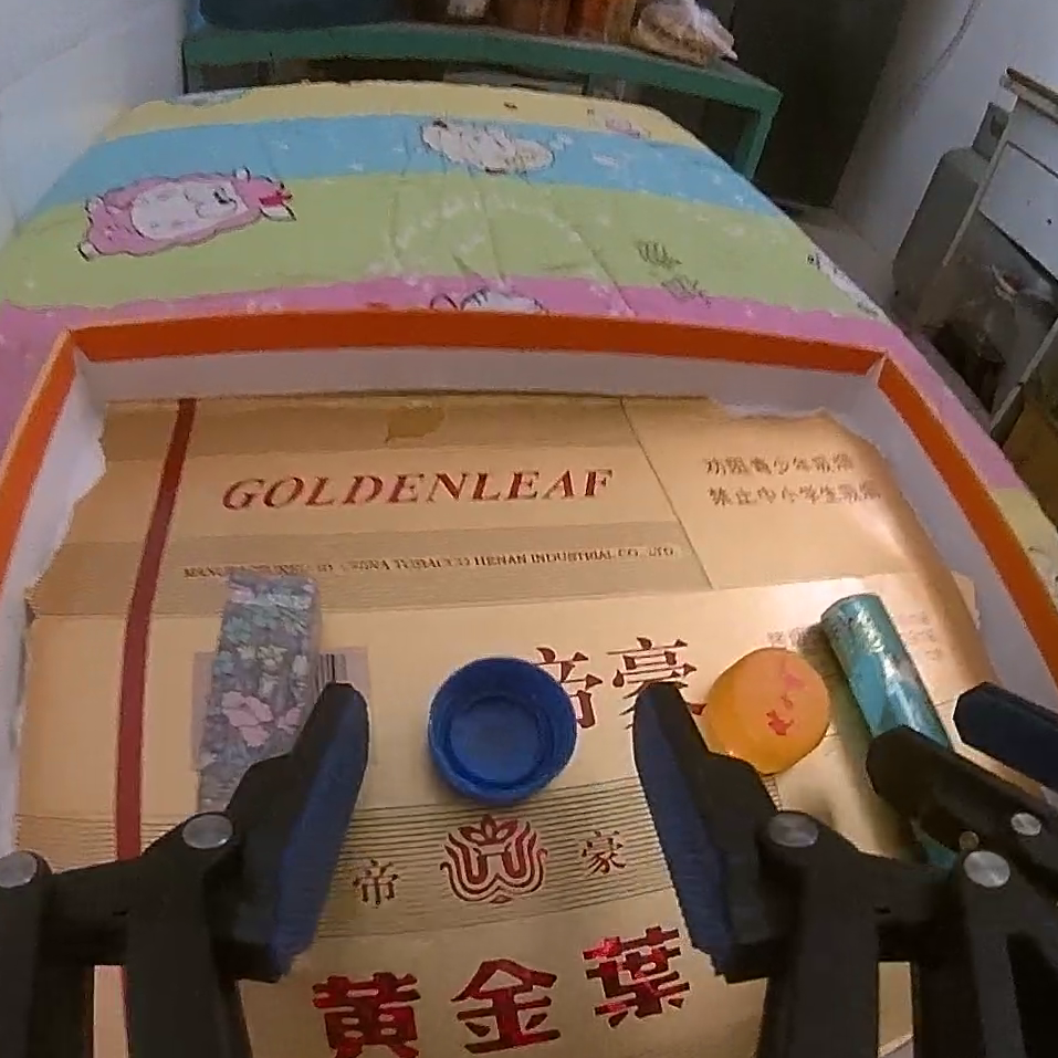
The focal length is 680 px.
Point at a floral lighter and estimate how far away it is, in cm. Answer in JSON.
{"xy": [258, 674], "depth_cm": 12.4}
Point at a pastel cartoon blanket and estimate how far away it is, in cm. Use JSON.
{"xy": [401, 238], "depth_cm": 29.6}
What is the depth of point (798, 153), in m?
1.73
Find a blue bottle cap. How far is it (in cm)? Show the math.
Position in the image: (501, 741)
Edges: (433, 763), (567, 696)
Size in pixels = sqrt((567 - 433)**2 + (763 - 696)**2) = 150 px
Actual size ~ 3.1 cm
Depth = focal length * actual size / size in pixels = 680 * 3.1 / 150 = 14.1 cm
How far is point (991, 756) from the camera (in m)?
0.14
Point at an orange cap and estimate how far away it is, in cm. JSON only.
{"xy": [767, 708], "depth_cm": 14.6}
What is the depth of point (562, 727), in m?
0.14
